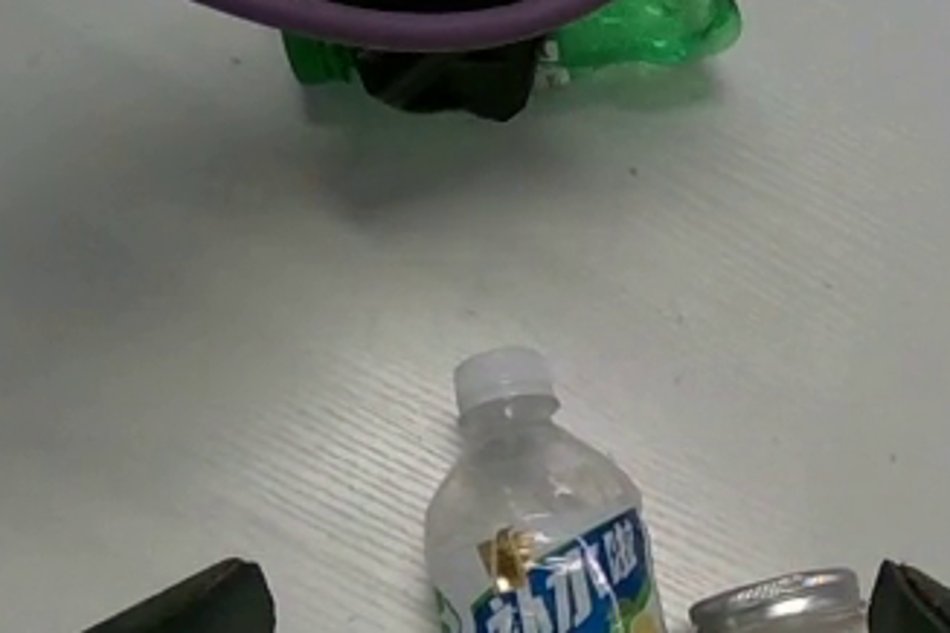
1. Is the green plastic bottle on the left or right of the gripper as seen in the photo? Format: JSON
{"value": "right"}
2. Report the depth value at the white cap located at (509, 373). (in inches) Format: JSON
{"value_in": 13.7}
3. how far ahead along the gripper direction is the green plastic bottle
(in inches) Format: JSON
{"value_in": 11.0}
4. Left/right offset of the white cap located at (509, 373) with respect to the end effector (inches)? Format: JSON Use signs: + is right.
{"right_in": -1.1}
